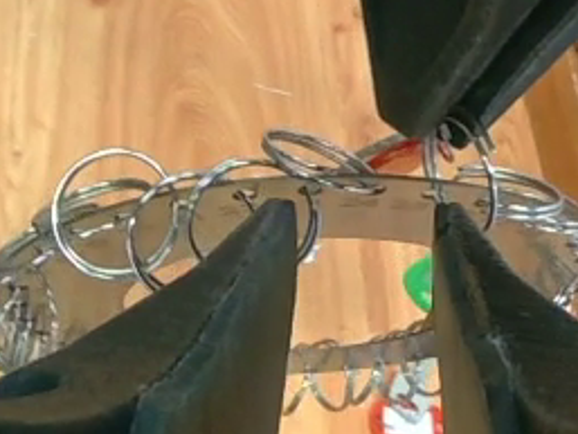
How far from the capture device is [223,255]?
12.0cm

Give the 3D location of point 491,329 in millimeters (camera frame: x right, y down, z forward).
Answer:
(21, 12, 90)

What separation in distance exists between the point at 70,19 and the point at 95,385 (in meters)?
0.40

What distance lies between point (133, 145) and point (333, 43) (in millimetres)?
142

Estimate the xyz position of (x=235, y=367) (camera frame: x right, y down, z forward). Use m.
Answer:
(-0.005, 0.016, 0.098)

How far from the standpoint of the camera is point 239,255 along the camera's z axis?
0.391ft

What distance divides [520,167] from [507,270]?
1.510 ft

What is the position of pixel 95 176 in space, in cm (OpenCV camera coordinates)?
(-9.0, -2.0, 43.0)

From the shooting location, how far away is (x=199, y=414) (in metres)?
0.08

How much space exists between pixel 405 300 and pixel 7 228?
8.15 inches

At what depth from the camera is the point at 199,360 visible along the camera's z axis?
0.281 ft

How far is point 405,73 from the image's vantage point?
5.44 inches

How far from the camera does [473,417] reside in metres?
0.08

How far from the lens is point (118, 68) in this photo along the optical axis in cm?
45.2

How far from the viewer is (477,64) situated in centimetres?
12.4

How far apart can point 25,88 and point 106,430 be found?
394mm

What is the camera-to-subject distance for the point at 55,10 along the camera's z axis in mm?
446
